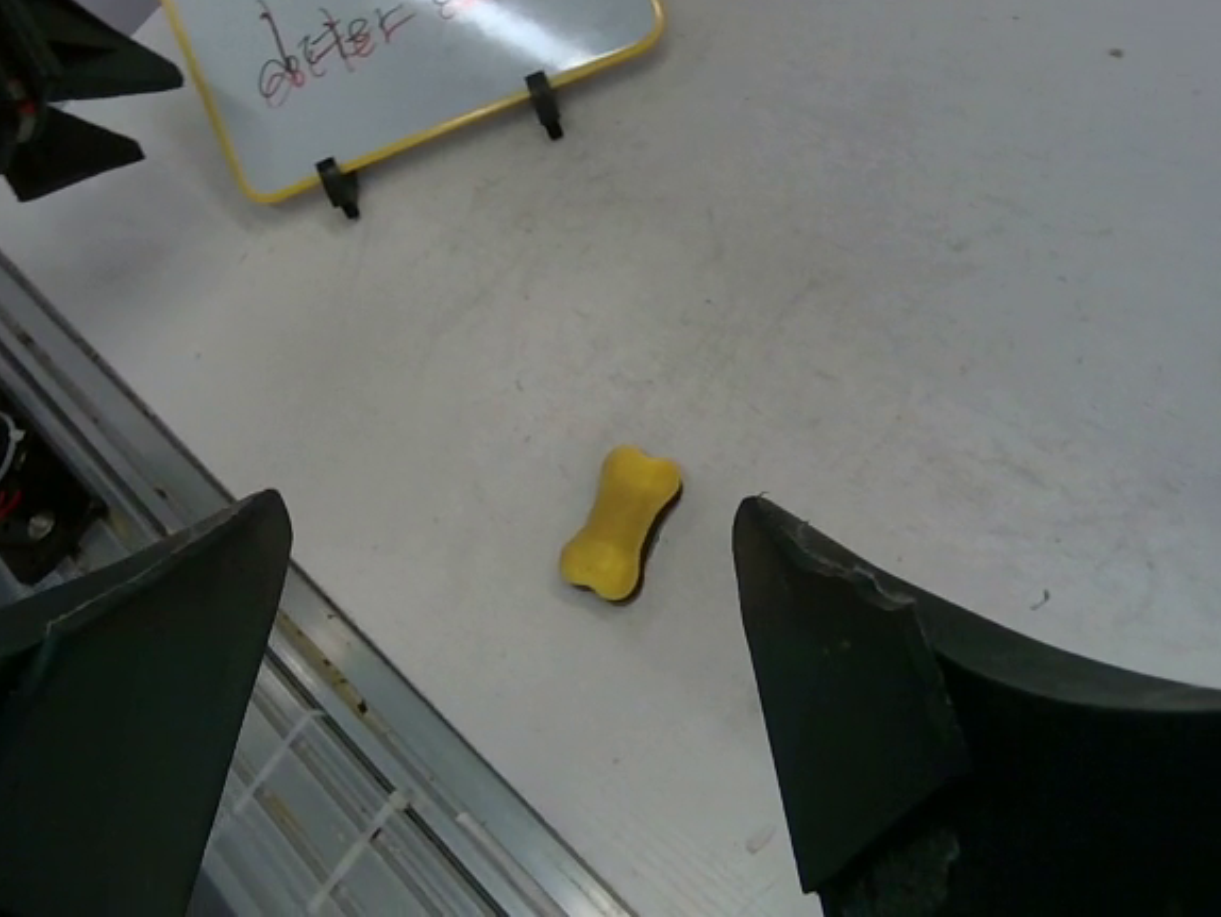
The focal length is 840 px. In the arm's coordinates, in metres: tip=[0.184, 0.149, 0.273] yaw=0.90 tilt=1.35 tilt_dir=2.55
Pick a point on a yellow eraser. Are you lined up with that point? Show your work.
Yellow eraser: at (603, 556)
Spot straight below the gripper: (716, 699)
Gap right in the picture ≈ -0.046 m
Gap up in the picture ≈ 0.064 m
Picture right, in the arm's axes = (cos(yaw), sin(yaw)) = (cos(0.90), sin(0.90)) = (0.622, 0.783)
Picture up, in the arm's axes = (-sin(yaw), cos(yaw)) = (-0.783, 0.622)
Move = gap right · picture right + gap up · picture up = -0.046 · (0.622, 0.783) + 0.064 · (-0.783, 0.622) = (-0.079, 0.004) m
Target = tip + move = (0.184, 0.149) + (-0.079, 0.004) = (0.105, 0.153) m
Distance to move = √((-0.079)² + 0.004²) = 0.079 m
Lined up (within 0.02 m)? 0.079 ≥ 0.02, so no
